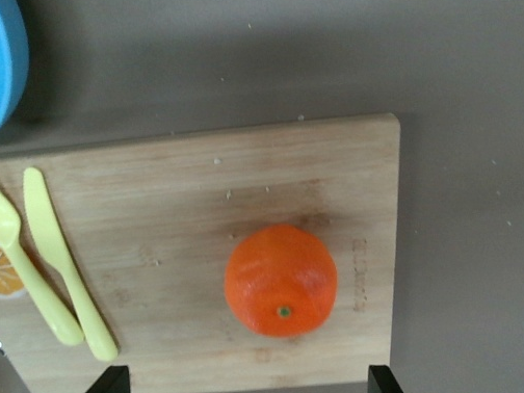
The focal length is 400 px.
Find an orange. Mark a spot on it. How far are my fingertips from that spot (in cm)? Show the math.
Where the fingertips would meet: at (250, 374), depth ≈ 16.4 cm
Orange: at (282, 281), depth ≈ 23.4 cm
Ahead = object depth - fingertip depth = 23.4 - 16.4 = 7.0 cm
Right of the fingertips ≈ 1.4 cm
Down from the fingertips ≈ -2.8 cm
Straight-line distance = √(ahead² + right² + down²) = √(7.0² + 1.4² + (-2.8)²) = 7.7 cm
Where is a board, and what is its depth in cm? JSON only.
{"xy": [169, 207], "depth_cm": 27.1}
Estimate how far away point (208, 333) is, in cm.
33.0
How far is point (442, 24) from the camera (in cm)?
22.9
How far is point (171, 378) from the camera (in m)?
0.36
